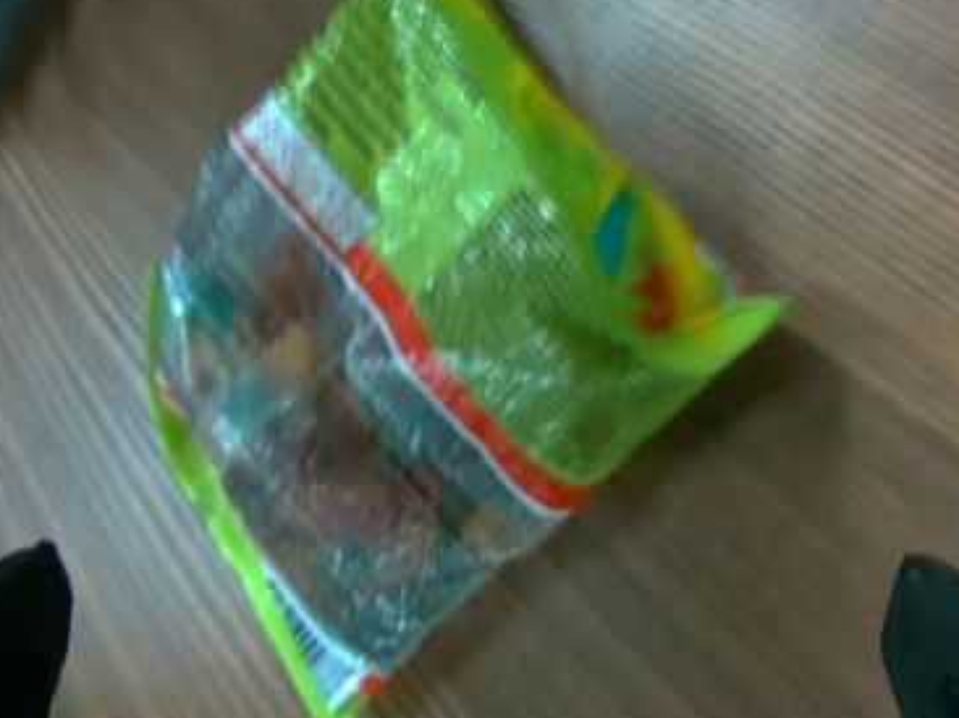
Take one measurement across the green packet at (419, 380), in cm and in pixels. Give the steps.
Actual size ~ 12.0 cm
Edges: (205, 159), (557, 522)
Size in the image = sqrt((557 - 205)**2 + (522 - 159)**2) = 506 px
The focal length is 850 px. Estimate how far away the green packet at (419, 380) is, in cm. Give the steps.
Depth = focal length * actual size / size in the image = 850 * 12.0 / 506 = 20.2 cm
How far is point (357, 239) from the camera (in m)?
0.204
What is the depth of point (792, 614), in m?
0.174
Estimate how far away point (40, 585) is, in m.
0.089
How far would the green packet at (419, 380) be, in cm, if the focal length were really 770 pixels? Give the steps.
Depth = focal length * actual size / size in the image = 770 * 12.0 / 506 = 18.3 cm
